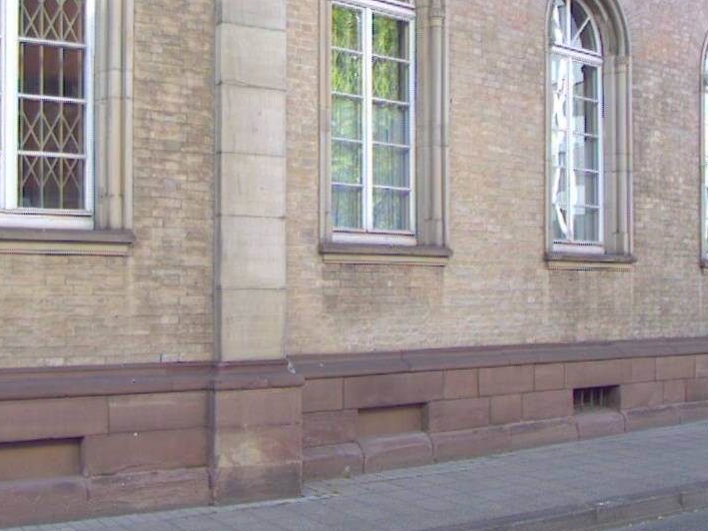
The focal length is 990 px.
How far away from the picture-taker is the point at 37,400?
6060 mm

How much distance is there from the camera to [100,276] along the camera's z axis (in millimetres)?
6445

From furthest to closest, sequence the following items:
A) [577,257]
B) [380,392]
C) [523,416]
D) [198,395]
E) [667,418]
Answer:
[667,418], [577,257], [523,416], [380,392], [198,395]

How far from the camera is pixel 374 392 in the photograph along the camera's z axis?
814cm

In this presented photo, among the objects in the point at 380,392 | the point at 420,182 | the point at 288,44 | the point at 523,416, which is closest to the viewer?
the point at 288,44

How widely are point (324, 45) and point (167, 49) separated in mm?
2247

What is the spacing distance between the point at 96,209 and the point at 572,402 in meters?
5.83

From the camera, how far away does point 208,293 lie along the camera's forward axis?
6.89 metres

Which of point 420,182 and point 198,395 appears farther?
point 420,182

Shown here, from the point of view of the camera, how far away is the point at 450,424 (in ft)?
29.1

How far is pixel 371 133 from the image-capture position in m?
8.82

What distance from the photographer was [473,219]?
9.31 meters

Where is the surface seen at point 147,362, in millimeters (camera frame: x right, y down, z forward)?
(-1402, 628, 6549)

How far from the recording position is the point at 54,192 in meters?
8.00

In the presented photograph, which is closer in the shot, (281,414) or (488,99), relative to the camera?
(281,414)

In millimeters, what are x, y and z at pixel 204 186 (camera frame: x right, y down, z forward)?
(-1057, -532, 6881)

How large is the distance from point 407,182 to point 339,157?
710 mm

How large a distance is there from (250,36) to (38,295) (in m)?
2.33

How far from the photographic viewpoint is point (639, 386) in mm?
11100

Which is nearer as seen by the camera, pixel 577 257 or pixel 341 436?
pixel 341 436

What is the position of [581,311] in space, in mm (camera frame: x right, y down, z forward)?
(2302, 453, 10543)

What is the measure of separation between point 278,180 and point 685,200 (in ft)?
20.1

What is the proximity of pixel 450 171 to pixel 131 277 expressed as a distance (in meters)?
3.59
